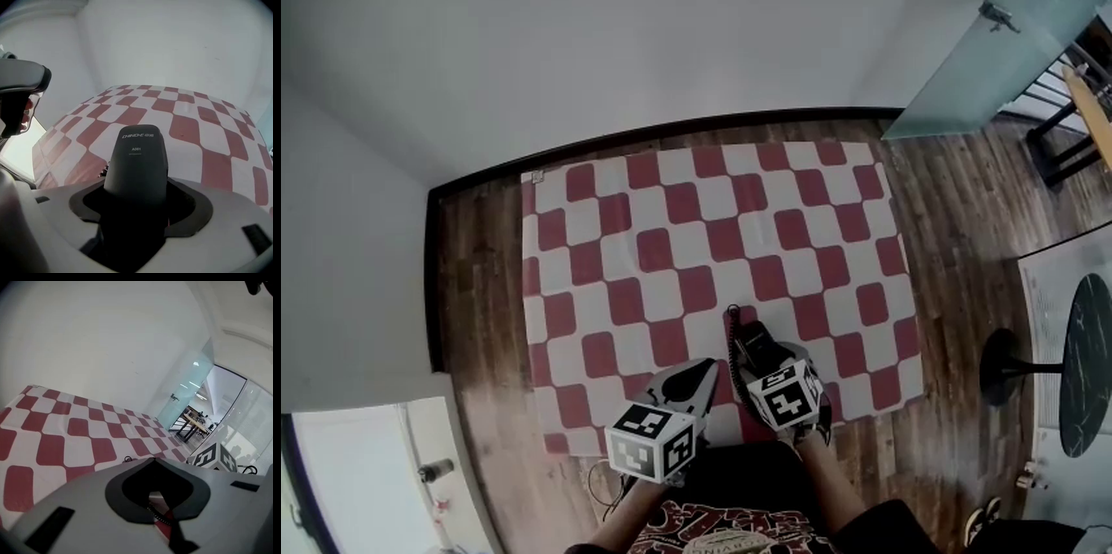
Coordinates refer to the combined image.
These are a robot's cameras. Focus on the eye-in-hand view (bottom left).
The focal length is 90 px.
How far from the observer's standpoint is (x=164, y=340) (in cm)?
81.4

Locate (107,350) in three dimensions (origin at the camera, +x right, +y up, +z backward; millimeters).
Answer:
(-306, 641, -709)

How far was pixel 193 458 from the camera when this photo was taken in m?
0.151

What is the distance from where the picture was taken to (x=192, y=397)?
1783 millimetres

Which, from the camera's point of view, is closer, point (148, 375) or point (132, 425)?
point (132, 425)

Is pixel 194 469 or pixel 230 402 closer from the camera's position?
pixel 194 469

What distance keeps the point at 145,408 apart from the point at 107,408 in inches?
40.33

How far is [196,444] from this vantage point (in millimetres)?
2749

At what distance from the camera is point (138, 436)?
1.248 feet

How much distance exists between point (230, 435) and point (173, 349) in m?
1.943

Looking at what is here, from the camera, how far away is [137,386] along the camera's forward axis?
111.5 cm

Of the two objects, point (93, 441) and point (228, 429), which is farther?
point (228, 429)

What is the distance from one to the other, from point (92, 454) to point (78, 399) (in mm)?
291

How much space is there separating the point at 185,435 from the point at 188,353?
269.1 cm

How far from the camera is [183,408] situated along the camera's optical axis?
189.1 centimetres

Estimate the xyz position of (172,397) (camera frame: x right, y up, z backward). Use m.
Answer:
(0.614, 0.350, -1.379)

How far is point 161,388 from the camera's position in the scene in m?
1.297
